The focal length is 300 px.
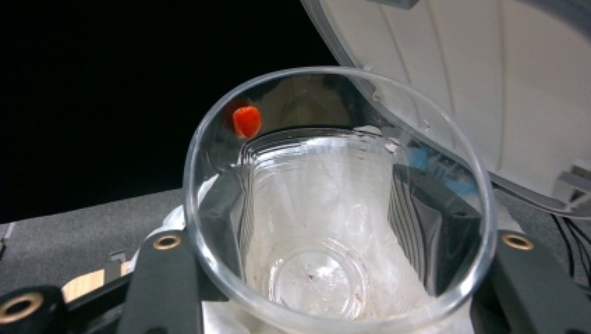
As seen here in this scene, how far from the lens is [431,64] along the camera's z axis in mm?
179

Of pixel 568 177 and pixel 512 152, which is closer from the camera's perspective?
pixel 568 177

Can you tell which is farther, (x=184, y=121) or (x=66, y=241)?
(x=66, y=241)

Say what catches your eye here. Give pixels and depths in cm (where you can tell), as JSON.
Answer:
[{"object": "lid", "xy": [473, 84], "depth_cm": 16.1}, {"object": "glass", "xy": [328, 277]}]

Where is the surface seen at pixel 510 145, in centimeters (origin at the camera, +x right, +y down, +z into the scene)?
(12.2, -1.2, 17.1)

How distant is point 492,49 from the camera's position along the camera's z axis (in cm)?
13.4

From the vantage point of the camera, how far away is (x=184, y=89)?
102.0 cm

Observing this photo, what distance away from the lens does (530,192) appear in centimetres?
18.3

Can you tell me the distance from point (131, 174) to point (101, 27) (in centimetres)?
55.4

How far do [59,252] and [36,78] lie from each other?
2.548 ft

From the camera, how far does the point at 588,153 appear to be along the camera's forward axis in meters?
0.13

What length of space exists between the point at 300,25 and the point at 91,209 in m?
1.30

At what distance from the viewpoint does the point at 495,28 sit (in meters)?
0.13

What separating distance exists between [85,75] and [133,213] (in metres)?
0.75

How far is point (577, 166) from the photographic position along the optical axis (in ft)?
0.45

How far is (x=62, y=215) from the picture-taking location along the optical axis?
4.683 feet

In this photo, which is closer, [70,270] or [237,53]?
[237,53]

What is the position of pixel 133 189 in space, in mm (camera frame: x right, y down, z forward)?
(-661, 95, 1232)
